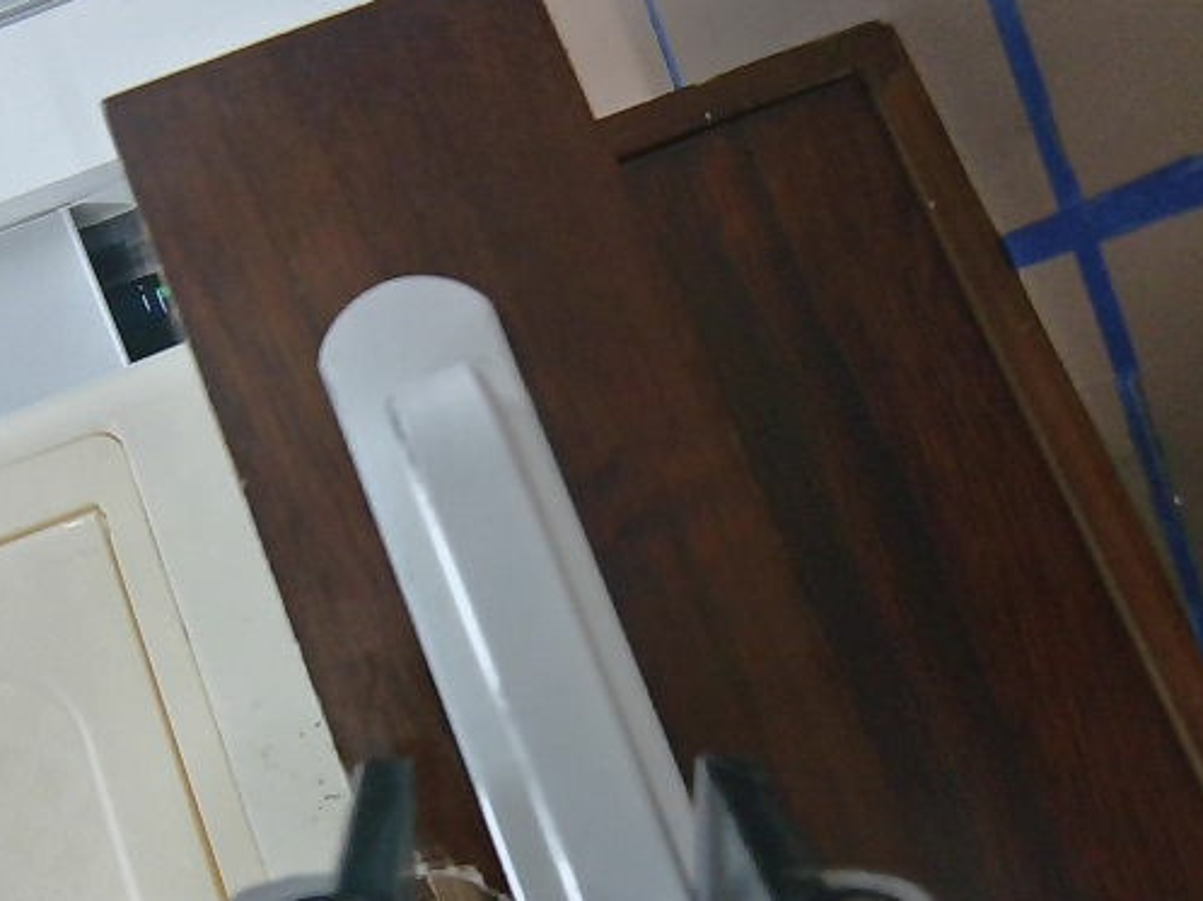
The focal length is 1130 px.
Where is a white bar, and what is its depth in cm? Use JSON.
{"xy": [568, 764], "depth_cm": 14.2}
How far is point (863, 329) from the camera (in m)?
0.286
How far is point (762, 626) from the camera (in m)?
0.185
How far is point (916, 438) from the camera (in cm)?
28.2
